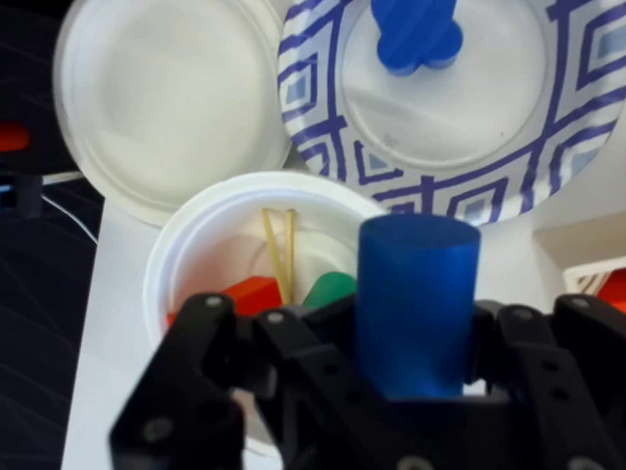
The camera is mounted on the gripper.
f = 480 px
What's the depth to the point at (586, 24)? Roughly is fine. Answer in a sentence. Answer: From the viewpoint of this photo, the point at (586, 24) is 212 millimetres away.
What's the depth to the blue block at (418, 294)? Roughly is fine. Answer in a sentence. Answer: From the viewpoint of this photo, the blue block at (418, 294) is 125 millimetres away.
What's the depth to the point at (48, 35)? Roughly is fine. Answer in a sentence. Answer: From the viewpoint of this photo, the point at (48, 35) is 1182 millimetres away.
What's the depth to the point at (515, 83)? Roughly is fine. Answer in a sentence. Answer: From the viewpoint of this photo, the point at (515, 83) is 240 millimetres away.
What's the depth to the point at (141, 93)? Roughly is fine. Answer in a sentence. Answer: From the viewpoint of this photo, the point at (141, 93) is 282 millimetres away.
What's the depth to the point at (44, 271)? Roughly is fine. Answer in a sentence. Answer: From the viewpoint of this photo, the point at (44, 271) is 1394 millimetres away.
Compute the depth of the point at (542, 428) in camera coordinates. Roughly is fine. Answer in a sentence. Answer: The point at (542, 428) lies at roughly 78 millimetres from the camera.
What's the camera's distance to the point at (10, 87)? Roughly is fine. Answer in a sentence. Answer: The range from the camera to the point at (10, 87) is 1236 millimetres.
